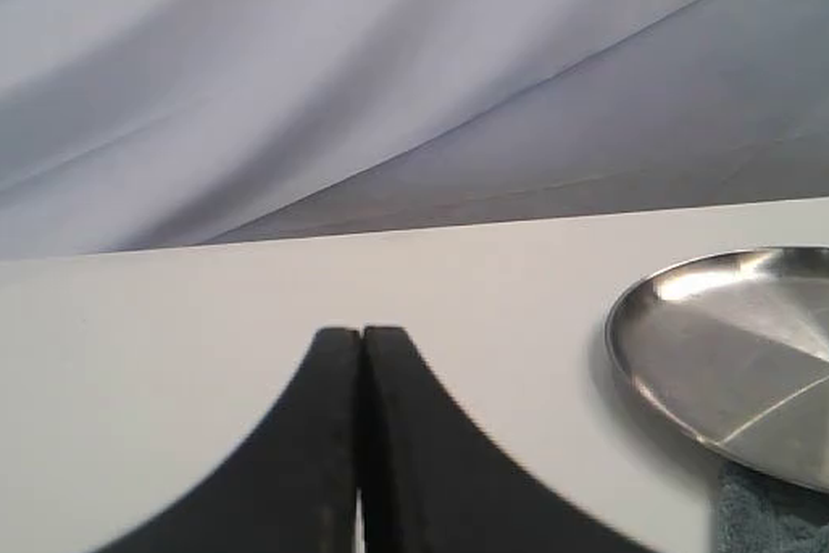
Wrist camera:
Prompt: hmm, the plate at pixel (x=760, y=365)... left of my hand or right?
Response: Right, that's it.

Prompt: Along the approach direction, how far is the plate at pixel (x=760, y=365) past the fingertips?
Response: About 29.8 cm, forward only.

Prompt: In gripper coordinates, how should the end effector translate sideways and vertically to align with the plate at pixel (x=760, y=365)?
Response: Go 23.2 cm to the right and 17.5 cm down.

